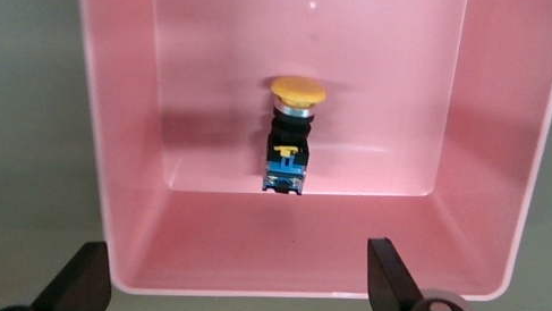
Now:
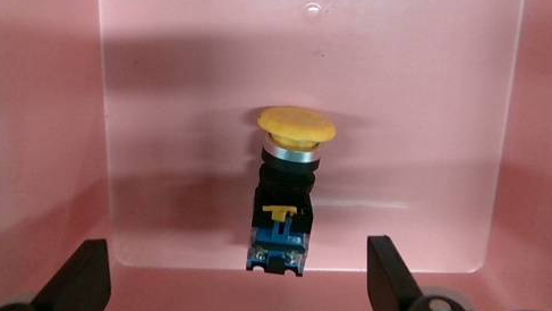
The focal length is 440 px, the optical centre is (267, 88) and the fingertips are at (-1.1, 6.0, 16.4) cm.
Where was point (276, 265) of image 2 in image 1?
[282, 187]
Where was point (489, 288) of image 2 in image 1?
[436, 206]
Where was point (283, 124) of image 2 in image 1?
[289, 90]
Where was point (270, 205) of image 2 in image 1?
[279, 146]
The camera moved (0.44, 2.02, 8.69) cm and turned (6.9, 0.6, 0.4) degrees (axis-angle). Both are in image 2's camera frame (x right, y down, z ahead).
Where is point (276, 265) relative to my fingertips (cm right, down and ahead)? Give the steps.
Match in image 1: (282, 187)
Lens distortion: small
With the camera's turn undone = (282, 187) rotated by (-6.9, -0.6, -0.4) degrees = (279, 244)
Parallax in y = 244 - 265 = -21 px
Pixels from centre = 244 - 88 = 156 px
Depth = (focal length * move down - pixels from centre * move ahead) / parallax = (440 * 2.02 - 156 * 8.69) / (-21) = (888.8 - 1355.64) / (-21) = -466.84 / (-21) = 22.2 cm
Right of the camera = (x - centre x) * depth / focal length = (276 - 267) * 22.2 / 440 = 0.5 cm
Down from the camera = (y - centre y) * depth / focal length = (265 - 88) * 22.2 / 440 = 8.9 cm
From the fingertips = (right, down, depth) - fingertips = (0.5, 8.9, 22.2) - (-1.1, 6.0, 16.4) = (1.6, 2.9, 5.8) cm
Between the fingers? no
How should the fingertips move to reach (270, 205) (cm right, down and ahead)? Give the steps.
Match in image 1: (279, 146)
Lens distortion: small
With the camera's turn undone = (279, 146) rotated by (-6.9, -0.6, -0.4) degrees = (275, 201)
Parallax in x = 275 - 270 = 5 px, too small to triangulate
Depth ~ 20.9 cm
Right of the camera = (x - centre x) * depth / focal length = (270 - 267) * 20.9 / 440 = 0.1 cm
Down from the camera = (y - centre y) * depth / focal length = (205 - 88) * 20.9 / 440 = 5.6 cm
From the fingertips = (right, down, depth) - fingertips = (0.1, 5.6, 20.9) - (-1.1, 6.0, 16.4) = (1.2, -0.4, 4.5) cm
Between the fingers? no
